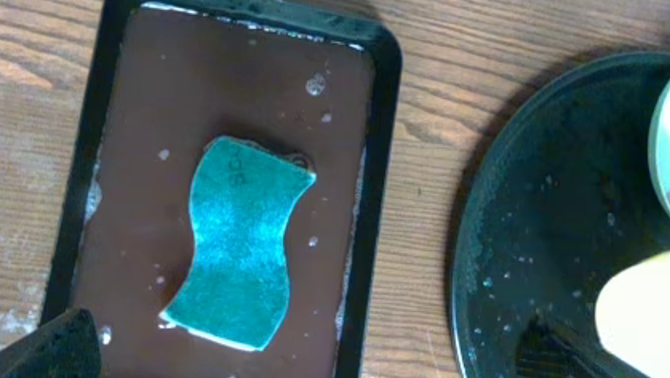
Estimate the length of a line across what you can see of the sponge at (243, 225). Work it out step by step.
Physical size ≈ 12.1 cm
Edge pixels: (218, 342), (261, 147)
Size in pixels = √((261 - 218)² + (342 - 147)²) = 200 px
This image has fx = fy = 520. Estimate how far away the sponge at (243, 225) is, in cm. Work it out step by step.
Depth = focal length · physical size / size in pixels = 520 · 12.1 / 200 = 31.5 cm
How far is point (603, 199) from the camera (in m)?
0.399
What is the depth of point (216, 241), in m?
0.318
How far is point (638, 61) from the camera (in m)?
0.406
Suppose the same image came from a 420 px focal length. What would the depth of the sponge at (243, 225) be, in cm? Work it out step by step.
Depth = focal length · physical size / size in pixels = 420 · 12.1 / 200 = 25.4 cm
